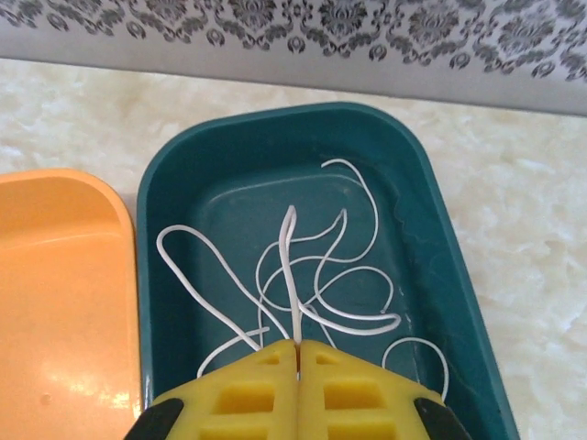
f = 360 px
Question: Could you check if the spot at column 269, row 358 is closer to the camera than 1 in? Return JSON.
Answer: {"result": false}

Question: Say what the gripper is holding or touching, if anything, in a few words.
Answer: a white cord

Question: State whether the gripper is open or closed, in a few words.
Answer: closed

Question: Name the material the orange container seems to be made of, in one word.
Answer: plastic

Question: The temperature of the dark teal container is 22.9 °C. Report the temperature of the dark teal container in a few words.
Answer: 22.9 °C

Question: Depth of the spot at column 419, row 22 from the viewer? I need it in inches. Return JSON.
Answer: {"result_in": 9.2}

